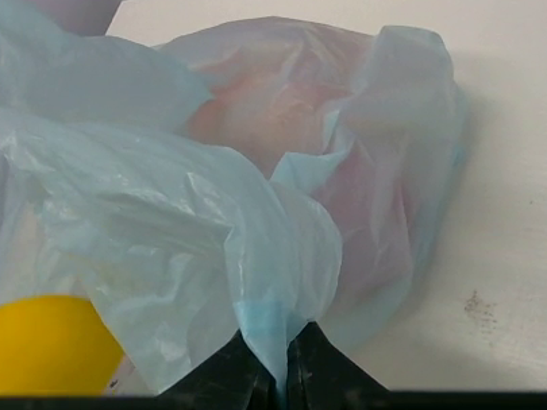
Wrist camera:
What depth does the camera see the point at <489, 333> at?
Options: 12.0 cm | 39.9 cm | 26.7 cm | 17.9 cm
26.7 cm

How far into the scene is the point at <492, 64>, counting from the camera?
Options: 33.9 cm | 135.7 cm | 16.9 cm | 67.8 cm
33.9 cm

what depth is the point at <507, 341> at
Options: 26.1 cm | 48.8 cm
26.1 cm

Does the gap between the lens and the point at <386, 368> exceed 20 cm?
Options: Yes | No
Yes

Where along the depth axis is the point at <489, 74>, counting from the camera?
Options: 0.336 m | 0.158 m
0.336 m

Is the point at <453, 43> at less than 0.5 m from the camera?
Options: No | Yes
Yes

